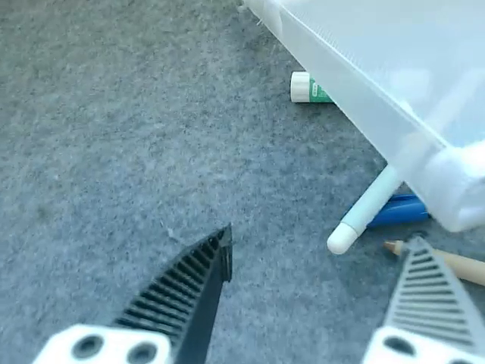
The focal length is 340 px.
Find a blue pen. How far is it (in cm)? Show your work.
Pixel: (399, 211)
Endpoints: (395, 195), (398, 223)
Apparent size = √((398 - 395)² + (223 - 195)²) = 28 px
True size ≈ 1.7 cm
Distance = focal length · true size / apparent size = 340 · 1.7 / 28 = 20.6 cm
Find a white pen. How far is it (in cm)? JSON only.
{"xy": [367, 208], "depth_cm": 18.9}
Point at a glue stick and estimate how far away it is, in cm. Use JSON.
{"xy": [309, 87], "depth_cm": 23.1}
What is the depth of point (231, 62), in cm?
26.6
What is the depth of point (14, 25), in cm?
35.5
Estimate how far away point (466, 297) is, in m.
0.084
